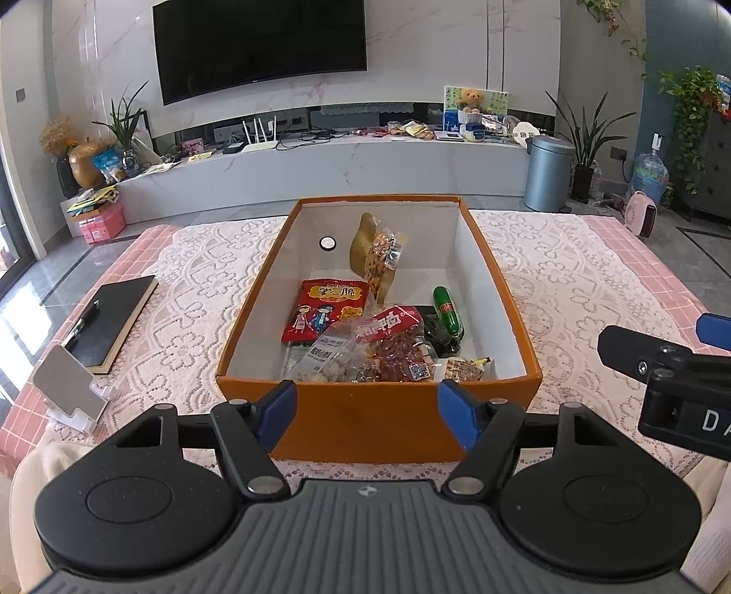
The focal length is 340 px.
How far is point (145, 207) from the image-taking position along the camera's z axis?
1731mm

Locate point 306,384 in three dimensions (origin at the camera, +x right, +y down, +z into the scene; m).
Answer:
(-0.035, 0.046, 0.191)

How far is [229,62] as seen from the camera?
4.548ft

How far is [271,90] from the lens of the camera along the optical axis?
1596 millimetres

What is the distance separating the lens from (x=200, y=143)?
1773 mm

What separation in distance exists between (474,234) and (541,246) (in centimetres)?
27.2

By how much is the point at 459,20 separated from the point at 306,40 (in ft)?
2.765

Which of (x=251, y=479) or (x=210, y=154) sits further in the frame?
(x=210, y=154)

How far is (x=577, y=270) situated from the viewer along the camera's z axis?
1.553 ft

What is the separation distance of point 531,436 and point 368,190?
1.801 m

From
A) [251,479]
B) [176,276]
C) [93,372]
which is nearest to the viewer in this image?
[251,479]

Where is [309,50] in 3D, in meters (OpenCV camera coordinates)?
(-0.294, -1.323, 1.380)

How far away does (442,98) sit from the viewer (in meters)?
1.655

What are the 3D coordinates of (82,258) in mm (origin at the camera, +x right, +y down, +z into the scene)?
(-1721, -289, 1522)

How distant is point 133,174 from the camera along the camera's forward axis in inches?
65.19

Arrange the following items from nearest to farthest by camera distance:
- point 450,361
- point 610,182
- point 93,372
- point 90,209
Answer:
1. point 450,361
2. point 93,372
3. point 90,209
4. point 610,182

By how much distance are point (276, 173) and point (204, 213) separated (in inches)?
19.44

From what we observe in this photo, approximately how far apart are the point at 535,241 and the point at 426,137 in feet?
4.402

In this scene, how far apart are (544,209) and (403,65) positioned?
43.24 inches

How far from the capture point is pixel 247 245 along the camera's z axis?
1.844 ft

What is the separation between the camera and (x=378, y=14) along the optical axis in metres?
1.316

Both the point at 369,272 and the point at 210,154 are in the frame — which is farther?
the point at 210,154

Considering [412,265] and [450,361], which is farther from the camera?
[412,265]
